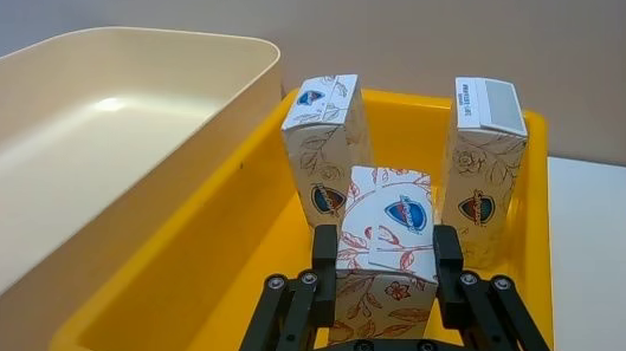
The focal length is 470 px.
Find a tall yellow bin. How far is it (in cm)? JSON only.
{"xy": [146, 345], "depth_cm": 21.1}
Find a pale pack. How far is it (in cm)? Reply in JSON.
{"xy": [324, 129], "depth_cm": 23.7}
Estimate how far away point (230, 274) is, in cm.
27.6
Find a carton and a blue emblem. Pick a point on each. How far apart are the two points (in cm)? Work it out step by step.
Carton: at (385, 251), depth ≈ 16.3 cm
Blue emblem: at (406, 212), depth ≈ 17.5 cm
Gap in the image plane ≈ 1.5 cm
Depth gap = 17.5 - 16.3 = 1.2 cm
Straight-line distance = √(gap in the image plane² + depth gap²) = √(1.5² + 1.2²) = 1.9 cm
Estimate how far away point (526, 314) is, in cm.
14.0
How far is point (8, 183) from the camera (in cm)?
38.1
